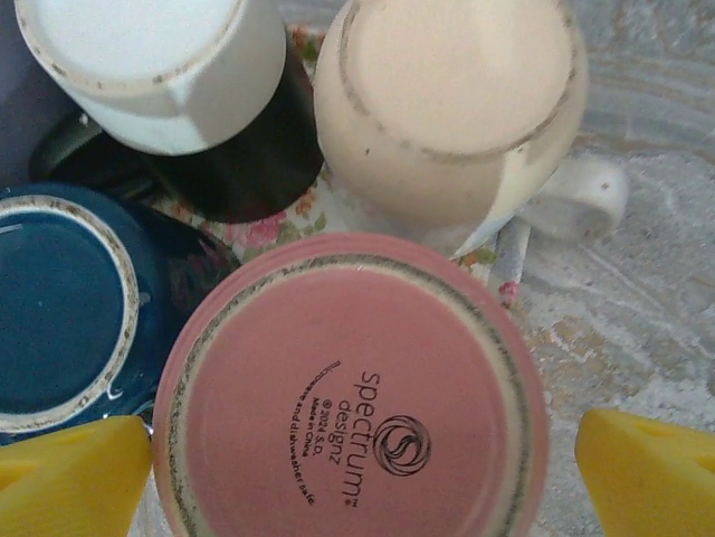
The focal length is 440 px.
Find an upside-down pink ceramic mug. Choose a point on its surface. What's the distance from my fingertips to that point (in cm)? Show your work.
Where the fingertips would meet: at (363, 434), depth ~ 9.3 cm
Upside-down pink ceramic mug: at (352, 403), depth ~ 8.9 cm
Forward = object depth - fingertip depth = 8.9 - 9.3 = -0.4 cm
Right of the fingertips ~ -0.2 cm
Down from the fingertips ~ -0.8 cm
Distance = sqrt(forward**2 + right**2 + down**2) = sqrt((-0.4)**2 + (-0.2)**2 + (-0.8)**2) = 0.9 cm
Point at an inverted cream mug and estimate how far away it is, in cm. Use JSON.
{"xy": [447, 101], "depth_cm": 12.0}
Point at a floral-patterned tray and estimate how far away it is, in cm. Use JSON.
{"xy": [268, 229], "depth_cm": 21.7}
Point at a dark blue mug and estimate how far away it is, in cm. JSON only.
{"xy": [62, 313], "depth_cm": 13.0}
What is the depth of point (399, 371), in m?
0.090
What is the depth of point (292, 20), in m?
0.235
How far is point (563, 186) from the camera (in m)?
0.156
